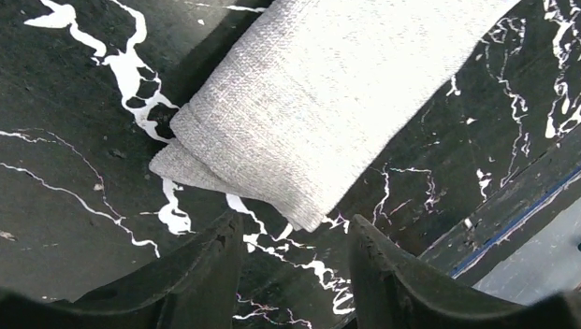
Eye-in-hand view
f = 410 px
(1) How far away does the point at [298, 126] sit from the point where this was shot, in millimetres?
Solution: Approx. 154 millimetres.
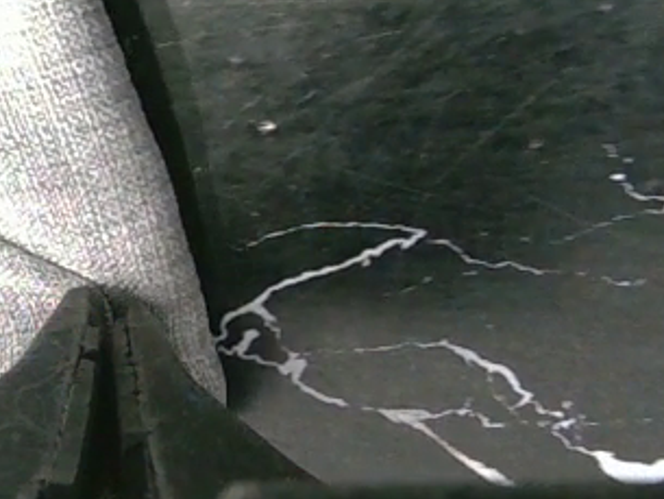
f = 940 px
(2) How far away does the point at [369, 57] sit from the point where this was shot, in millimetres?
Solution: Approx. 130 millimetres.
